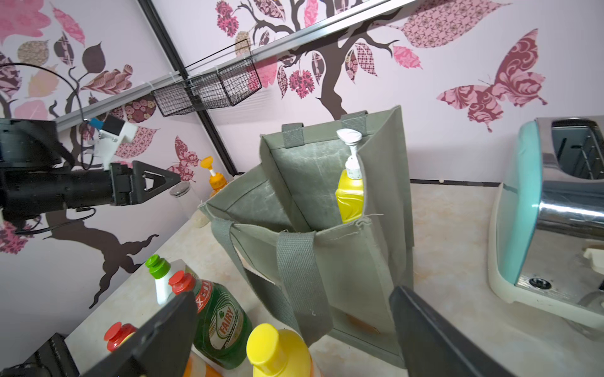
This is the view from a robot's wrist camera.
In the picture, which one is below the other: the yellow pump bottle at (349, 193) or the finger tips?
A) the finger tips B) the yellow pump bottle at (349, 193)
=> A)
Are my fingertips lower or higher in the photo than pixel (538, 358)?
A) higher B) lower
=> A)
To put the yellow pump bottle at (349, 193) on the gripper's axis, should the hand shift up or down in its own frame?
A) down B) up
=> A)
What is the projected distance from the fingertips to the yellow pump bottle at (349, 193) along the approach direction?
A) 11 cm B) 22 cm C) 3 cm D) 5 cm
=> B)
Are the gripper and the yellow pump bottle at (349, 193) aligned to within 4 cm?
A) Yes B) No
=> B)
